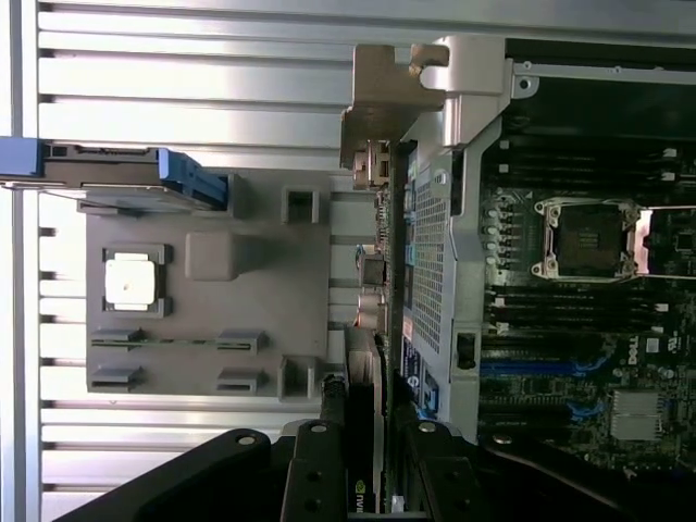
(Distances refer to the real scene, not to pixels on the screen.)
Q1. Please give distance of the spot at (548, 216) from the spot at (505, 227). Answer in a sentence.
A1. The estimated distance from the spot at (505, 227) to the spot at (548, 216) is 4.0 cm.

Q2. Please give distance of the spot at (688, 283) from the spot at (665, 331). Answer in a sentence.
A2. The estimated distance from the spot at (665, 331) to the spot at (688, 283) is 4.9 cm.

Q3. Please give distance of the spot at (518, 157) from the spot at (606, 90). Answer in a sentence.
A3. The estimated distance from the spot at (606, 90) to the spot at (518, 157) is 12.5 cm.

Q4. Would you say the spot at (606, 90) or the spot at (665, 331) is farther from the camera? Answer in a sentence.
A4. Of the pair the spot at (606, 90) and the spot at (665, 331), the one farther out is the spot at (665, 331).

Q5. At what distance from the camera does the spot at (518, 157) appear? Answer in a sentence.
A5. From the viewpoint of this photo, the spot at (518, 157) is 37.5 cm away.

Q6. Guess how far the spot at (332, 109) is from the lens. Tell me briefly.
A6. The camera depth at the spot at (332, 109) is 39.1 cm.

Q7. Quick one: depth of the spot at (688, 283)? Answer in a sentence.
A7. In this image, the depth of the spot at (688, 283) is roughly 39.0 cm.

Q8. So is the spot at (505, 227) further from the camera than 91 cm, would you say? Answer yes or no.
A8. No.

